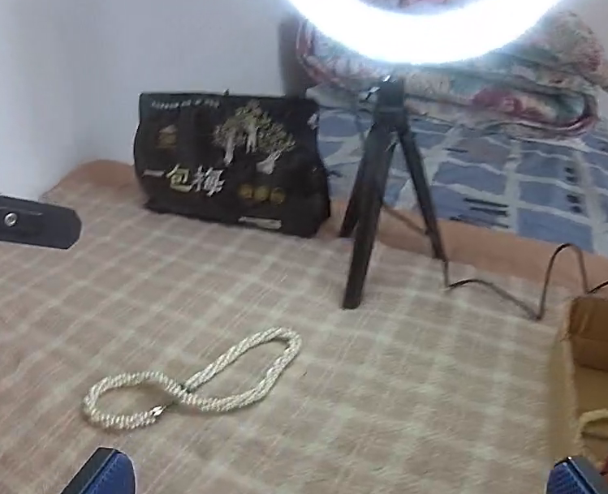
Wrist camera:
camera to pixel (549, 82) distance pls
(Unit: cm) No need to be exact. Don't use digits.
ninety-seven centimetres
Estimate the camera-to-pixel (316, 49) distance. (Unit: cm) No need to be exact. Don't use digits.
one hundred fourteen centimetres
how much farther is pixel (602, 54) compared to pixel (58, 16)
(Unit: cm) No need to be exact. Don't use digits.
twenty-nine centimetres
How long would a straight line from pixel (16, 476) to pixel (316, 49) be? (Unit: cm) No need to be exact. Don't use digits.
one hundred ten centimetres
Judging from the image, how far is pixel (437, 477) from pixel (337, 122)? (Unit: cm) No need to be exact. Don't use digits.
ninety-one centimetres
